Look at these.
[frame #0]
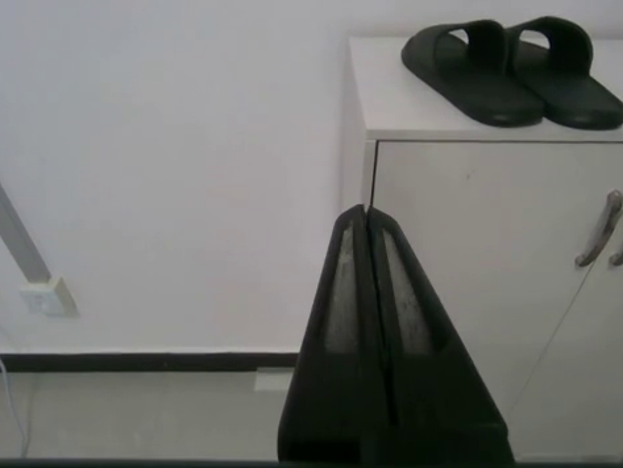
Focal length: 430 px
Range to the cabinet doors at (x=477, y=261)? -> Roughly 0.39 metres.
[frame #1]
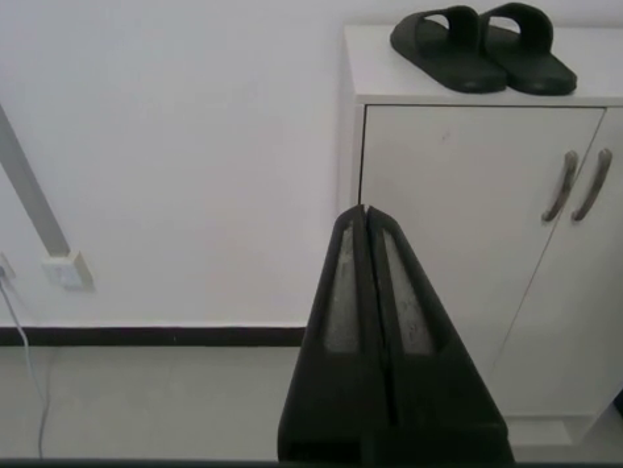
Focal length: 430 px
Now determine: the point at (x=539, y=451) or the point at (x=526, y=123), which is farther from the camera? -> The point at (x=539, y=451) is farther.
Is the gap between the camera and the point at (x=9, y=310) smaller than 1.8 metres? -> yes
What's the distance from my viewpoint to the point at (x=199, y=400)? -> I'd estimate 0.89 metres.
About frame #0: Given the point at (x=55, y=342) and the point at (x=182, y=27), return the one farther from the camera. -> Farther: the point at (x=55, y=342)
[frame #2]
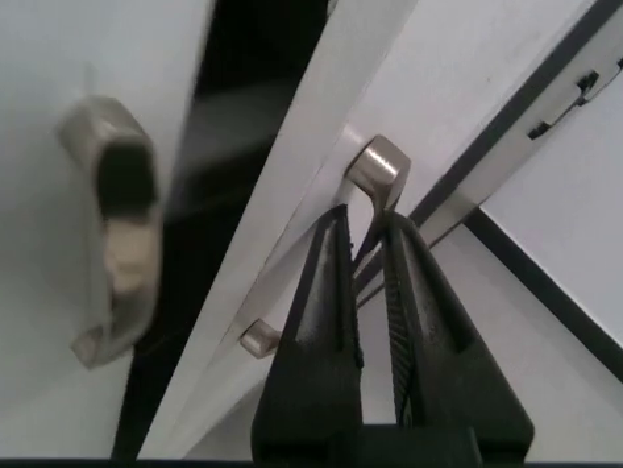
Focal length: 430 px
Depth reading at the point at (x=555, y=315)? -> Somewhere near 1.25 metres.
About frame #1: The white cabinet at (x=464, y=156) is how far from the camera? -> Depth: 0.41 metres.
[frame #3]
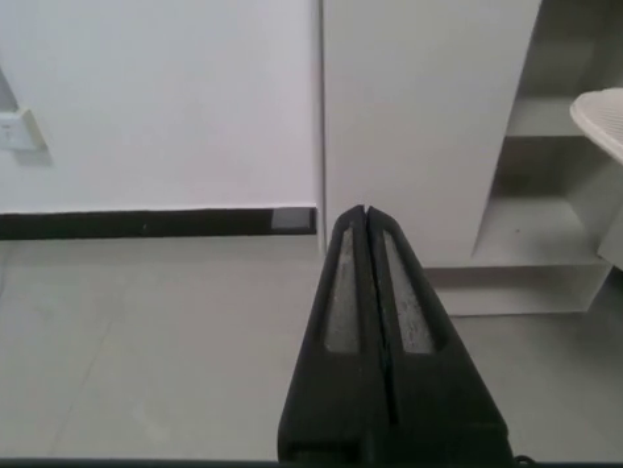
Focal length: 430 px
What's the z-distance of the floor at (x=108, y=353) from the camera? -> I'd say 0.70 metres.
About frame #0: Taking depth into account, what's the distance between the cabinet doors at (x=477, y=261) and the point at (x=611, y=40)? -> ~0.37 metres
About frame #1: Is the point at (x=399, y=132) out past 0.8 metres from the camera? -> no
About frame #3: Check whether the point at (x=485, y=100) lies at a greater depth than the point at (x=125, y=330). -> no
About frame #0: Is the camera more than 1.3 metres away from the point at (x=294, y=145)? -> no
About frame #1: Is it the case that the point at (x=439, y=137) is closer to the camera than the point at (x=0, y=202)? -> yes
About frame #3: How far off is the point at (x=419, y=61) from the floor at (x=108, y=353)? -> Best guess: 0.63 metres.
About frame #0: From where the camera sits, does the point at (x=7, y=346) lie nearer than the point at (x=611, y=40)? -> no
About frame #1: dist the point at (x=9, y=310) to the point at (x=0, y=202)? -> Around 0.29 metres.
